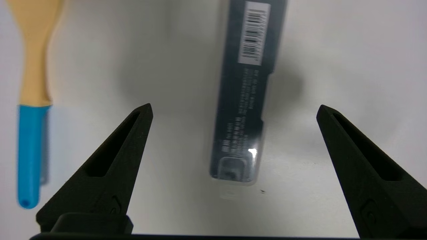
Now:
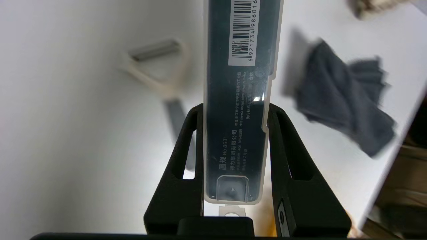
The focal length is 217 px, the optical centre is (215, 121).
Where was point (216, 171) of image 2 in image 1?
moved
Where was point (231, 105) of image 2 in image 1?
moved
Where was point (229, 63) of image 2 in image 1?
moved
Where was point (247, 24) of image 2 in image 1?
moved
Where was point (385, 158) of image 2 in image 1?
out of view
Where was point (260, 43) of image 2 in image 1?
moved
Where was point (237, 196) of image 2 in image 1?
moved
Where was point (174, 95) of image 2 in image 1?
out of view
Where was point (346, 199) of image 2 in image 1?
out of view
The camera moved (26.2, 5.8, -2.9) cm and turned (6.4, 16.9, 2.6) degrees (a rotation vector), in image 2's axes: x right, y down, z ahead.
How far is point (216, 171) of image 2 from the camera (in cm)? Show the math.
Same point in image 1: it moved, so can't triangulate
Depth: about 12.1 cm
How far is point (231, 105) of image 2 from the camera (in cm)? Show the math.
Same point in image 1: it moved, so can't triangulate
Depth: about 10.8 cm
